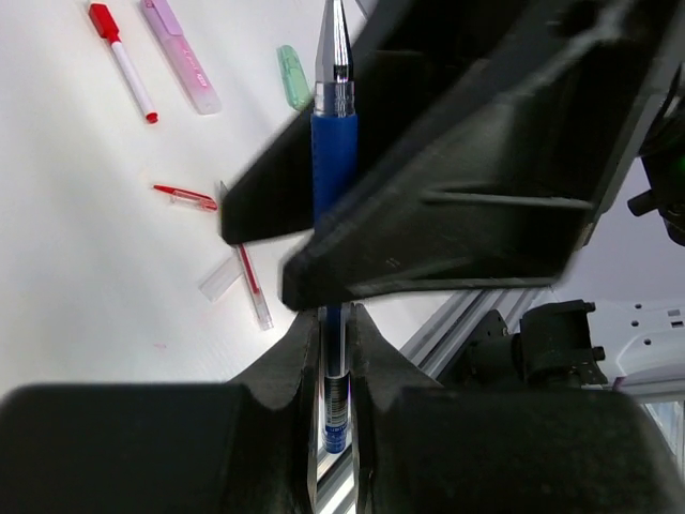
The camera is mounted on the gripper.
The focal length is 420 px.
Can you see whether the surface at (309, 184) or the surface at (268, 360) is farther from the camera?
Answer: surface at (309, 184)
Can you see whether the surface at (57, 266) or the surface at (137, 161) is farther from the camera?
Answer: surface at (137, 161)
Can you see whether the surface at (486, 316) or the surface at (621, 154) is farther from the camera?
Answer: surface at (486, 316)
